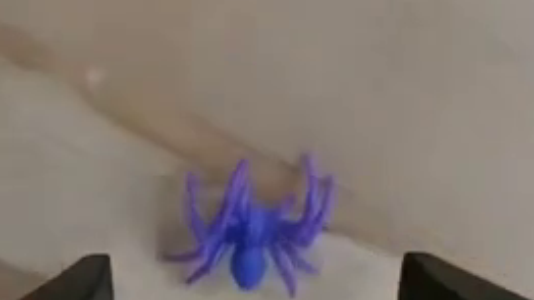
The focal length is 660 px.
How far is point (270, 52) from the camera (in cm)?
9.6
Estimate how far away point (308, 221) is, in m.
0.112
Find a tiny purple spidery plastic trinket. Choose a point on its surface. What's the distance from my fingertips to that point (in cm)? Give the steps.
Where the fingertips would meet: at (267, 278), depth ≈ 10.9 cm
Tiny purple spidery plastic trinket: at (253, 229), depth ≈ 11.3 cm
Ahead = object depth - fingertip depth = 11.3 - 10.9 = 0.4 cm
Right of the fingertips ≈ -0.2 cm
Down from the fingertips ≈ -0.8 cm
Straight-line distance = √(ahead² + right² + down²) = √(0.4² + (-0.2)² + (-0.8)²) = 0.9 cm
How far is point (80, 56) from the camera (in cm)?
9.7
